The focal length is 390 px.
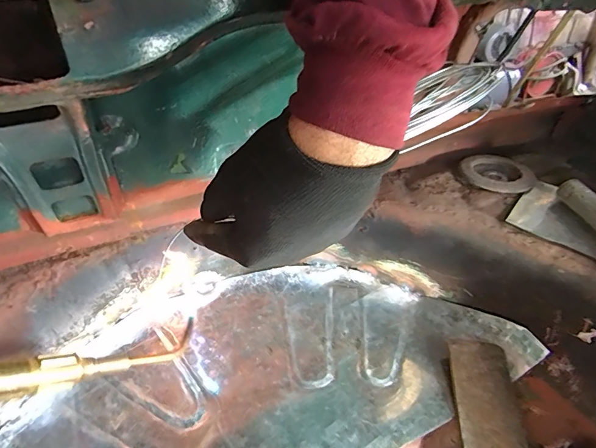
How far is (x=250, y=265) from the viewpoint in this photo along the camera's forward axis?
24.9 cm

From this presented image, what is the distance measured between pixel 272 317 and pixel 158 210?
0.181 metres

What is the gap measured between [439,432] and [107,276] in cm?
37.0

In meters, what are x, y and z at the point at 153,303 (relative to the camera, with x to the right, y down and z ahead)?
(-0.169, 0.093, 0.459)

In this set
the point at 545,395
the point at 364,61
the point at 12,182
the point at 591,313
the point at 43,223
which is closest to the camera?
the point at 364,61

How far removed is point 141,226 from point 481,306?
386mm

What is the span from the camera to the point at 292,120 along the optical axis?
0.204m

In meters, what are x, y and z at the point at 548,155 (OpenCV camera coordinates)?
(0.339, -0.092, 0.530)

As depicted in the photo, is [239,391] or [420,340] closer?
[239,391]

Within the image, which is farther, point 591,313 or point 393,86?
point 591,313

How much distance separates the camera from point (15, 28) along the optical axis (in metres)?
0.246

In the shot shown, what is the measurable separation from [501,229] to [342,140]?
0.980 ft

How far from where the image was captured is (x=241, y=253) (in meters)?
0.255

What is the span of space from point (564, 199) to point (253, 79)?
356mm

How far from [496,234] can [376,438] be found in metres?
0.236

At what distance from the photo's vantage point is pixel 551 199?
443mm

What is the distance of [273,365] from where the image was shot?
41.9 centimetres

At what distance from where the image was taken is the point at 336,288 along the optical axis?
1.639ft

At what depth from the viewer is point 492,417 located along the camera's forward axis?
1.218 feet

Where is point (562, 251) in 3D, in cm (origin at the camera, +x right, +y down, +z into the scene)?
(25.9, 2.7, 38.5)

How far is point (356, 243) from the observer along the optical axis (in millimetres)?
483

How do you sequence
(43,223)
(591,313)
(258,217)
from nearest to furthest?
(258,217) < (43,223) < (591,313)

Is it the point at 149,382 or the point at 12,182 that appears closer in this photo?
the point at 12,182
